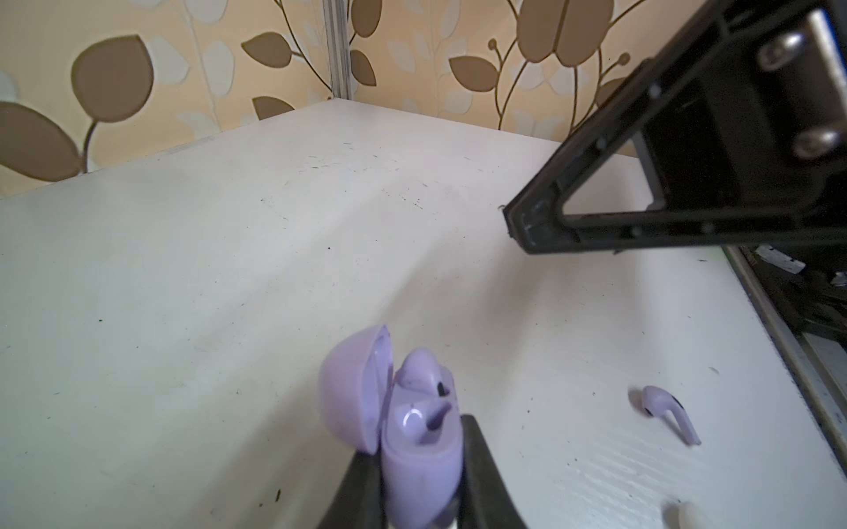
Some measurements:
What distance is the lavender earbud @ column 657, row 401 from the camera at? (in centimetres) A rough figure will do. 17 cm
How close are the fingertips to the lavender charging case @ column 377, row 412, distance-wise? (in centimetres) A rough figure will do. 2 cm
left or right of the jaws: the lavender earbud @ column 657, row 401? right
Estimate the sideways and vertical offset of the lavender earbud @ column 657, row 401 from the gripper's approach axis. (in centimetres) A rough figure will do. right by 14 cm and down by 6 cm
